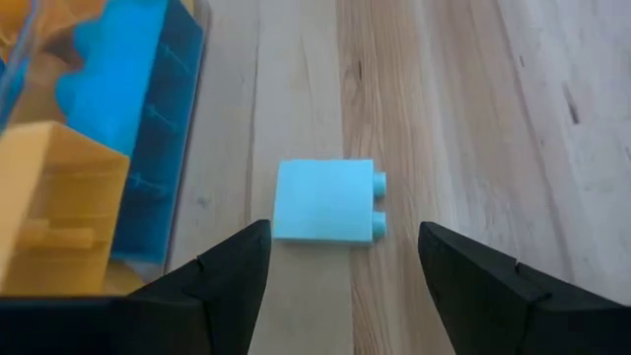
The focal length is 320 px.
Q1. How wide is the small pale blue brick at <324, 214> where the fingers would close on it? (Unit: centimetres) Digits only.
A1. 4.1

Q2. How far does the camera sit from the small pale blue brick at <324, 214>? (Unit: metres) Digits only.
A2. 0.124

